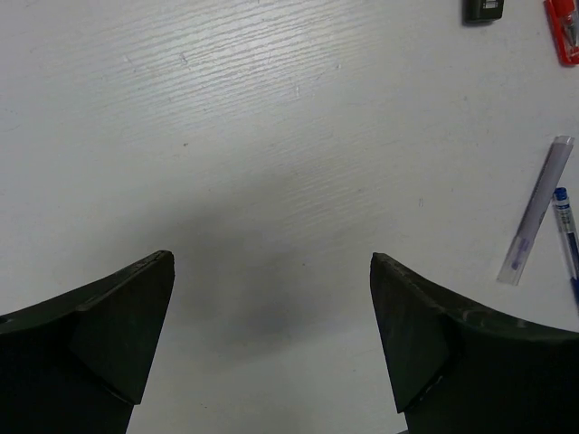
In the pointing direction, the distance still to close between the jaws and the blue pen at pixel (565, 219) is 98 millimetres.
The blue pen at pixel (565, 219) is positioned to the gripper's right.
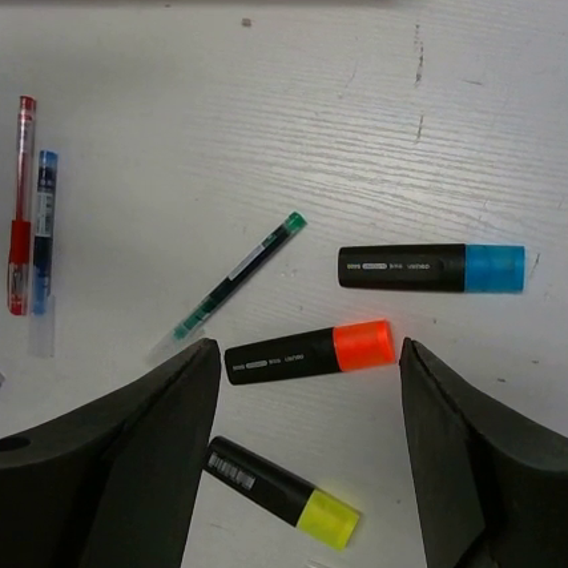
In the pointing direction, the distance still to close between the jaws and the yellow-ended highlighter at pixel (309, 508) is 17 millimetres.
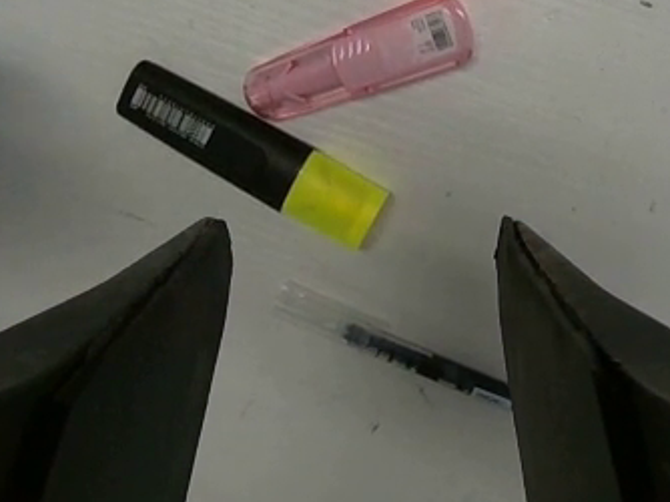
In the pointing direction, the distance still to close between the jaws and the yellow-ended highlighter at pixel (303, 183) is 90 millimetres.
